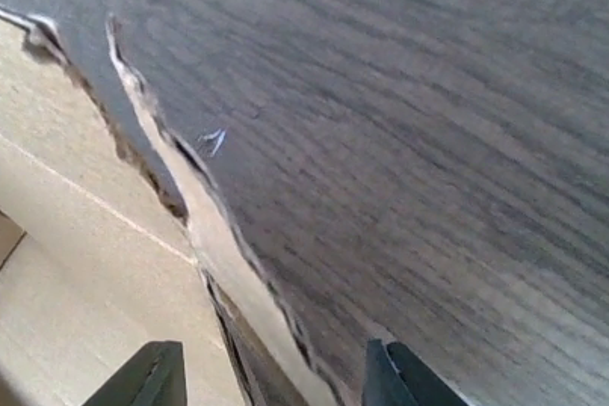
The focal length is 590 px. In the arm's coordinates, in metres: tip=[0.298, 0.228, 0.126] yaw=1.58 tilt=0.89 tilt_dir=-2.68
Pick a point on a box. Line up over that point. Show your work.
Box: pixel (50, 340)
Where the gripper would land: (441, 371)
Gap right in the picture ≈ -0.175 m
Gap up in the picture ≈ 0.013 m
Picture right, in the arm's axes = (cos(yaw), sin(yaw)) = (cos(1.58), sin(1.58)) = (-0.009, 1.000)
Picture up, in the arm's axes = (-sin(yaw), cos(yaw)) = (-1.000, -0.009)
Move = gap right * picture right + gap up * picture up = -0.175 * (-0.009, 1.000) + 0.013 * (-1.000, -0.009) = (-0.011, -0.175) m
New position = tip + move = (0.298, 0.228) + (-0.011, -0.175) = (0.287, 0.053) m
Length of the move = sqrt((-0.011)^2 + (-0.175)^2) = 0.175 m
Lined up to begin with (within 0.02 m)? 0.175 >= 0.02, so no
